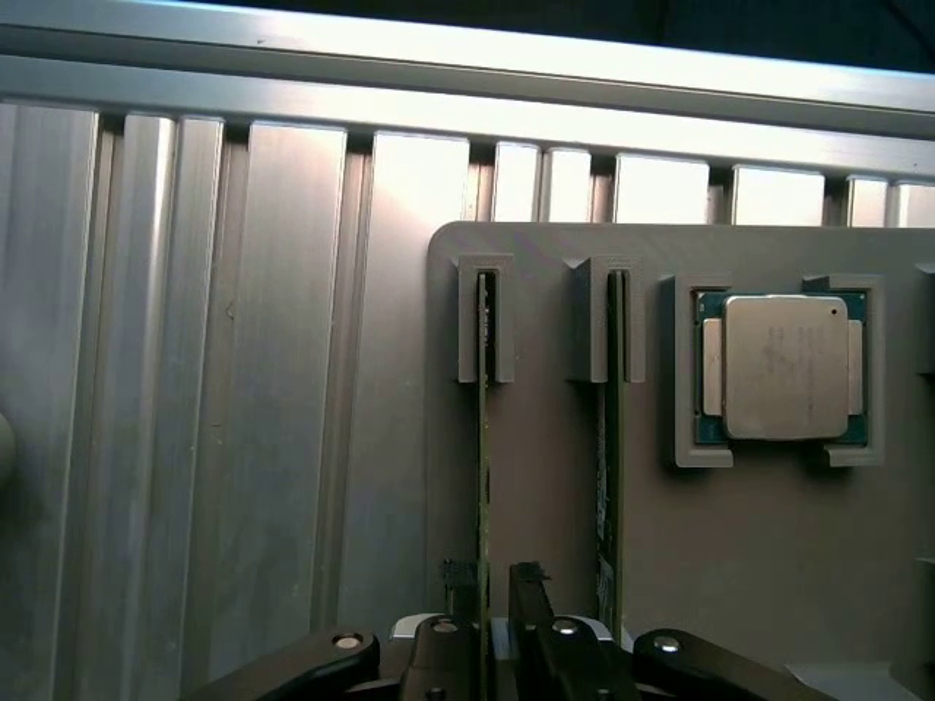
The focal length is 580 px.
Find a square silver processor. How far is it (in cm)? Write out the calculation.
Pixel: (786, 393)
Edges: (785, 295), (785, 440)
Apparent size = 440 - 295 = 145 px
Real size ≈ 4.3 cm
Depth = focal length · real size / apparent size = 580 · 4.3 / 145 = 17.2 cm
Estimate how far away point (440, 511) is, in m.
0.18
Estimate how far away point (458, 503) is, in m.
0.18
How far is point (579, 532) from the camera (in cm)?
17.9
